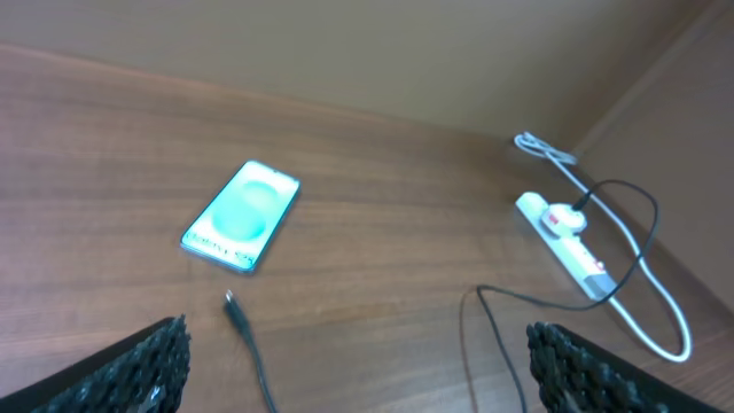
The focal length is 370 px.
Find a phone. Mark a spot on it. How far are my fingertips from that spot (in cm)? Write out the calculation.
Where the fingertips would meet: pixel (364, 339), depth ≈ 9.5 cm
Phone: pixel (227, 235), depth ≈ 34.4 cm
Ahead = object depth − fingertip depth = 34.4 − 9.5 = 24.9 cm
Right of the fingertips ≈ -12.9 cm
Down from the fingertips ≈ -0.8 cm
Distance = √(ahead² + right² + down²) = √(24.9² + (-12.9)² + (-0.8)²) = 28.1 cm
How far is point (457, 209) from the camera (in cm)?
56.2
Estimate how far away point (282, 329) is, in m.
0.309
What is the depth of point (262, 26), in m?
0.495
